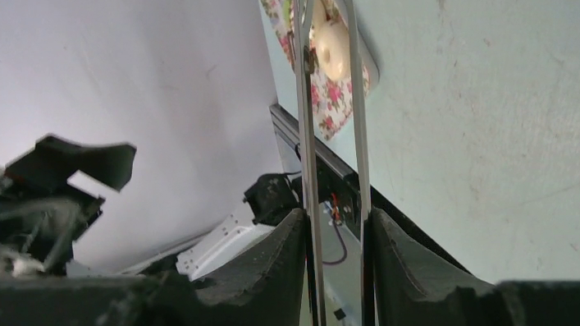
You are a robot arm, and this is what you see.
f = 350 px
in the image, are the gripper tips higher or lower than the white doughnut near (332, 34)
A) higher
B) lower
B

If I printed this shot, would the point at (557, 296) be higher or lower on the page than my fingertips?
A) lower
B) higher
A

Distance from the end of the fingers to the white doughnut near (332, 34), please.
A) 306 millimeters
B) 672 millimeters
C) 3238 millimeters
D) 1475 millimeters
A

